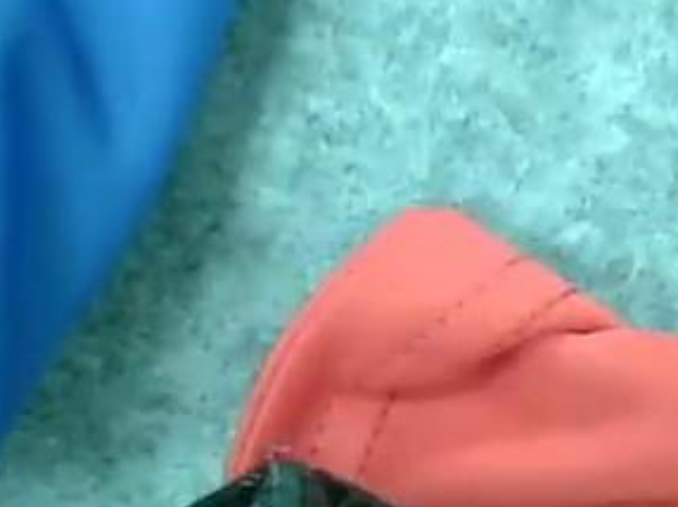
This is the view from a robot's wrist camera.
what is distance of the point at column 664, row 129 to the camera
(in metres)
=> The point at column 664, row 129 sits about 0.129 metres away.
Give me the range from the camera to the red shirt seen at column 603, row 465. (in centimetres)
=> About 11.8 centimetres from the camera.
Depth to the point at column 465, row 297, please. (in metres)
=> Somewhere near 0.118 metres.
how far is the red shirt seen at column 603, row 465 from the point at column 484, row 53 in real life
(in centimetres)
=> 5.0 centimetres or so.
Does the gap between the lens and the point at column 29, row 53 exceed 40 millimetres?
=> yes
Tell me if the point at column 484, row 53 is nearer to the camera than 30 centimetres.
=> yes
